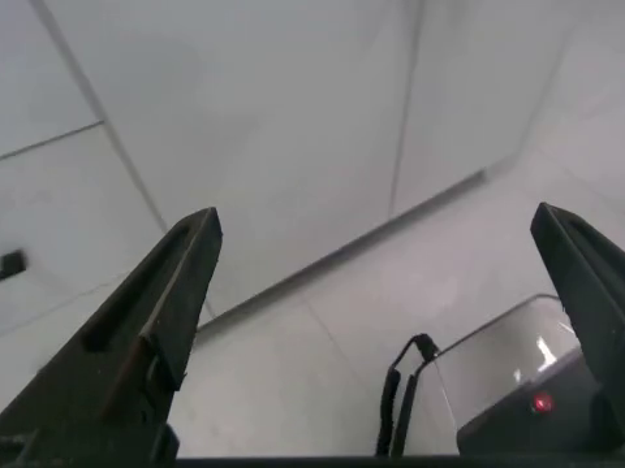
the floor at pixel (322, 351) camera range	848mm.
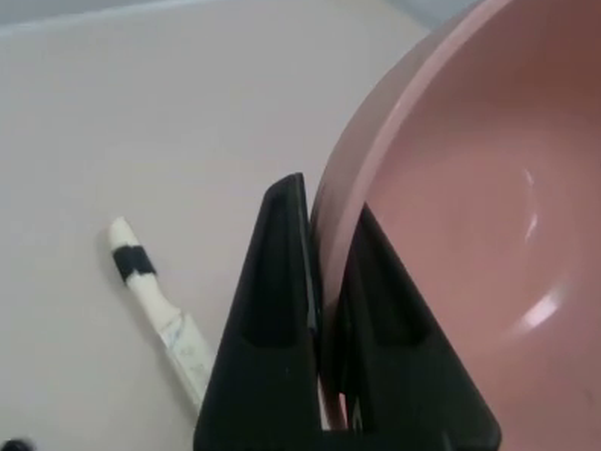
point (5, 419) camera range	277mm.
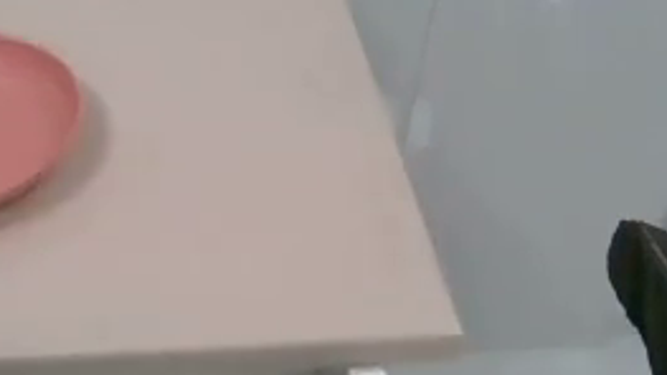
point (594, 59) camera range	1101mm.
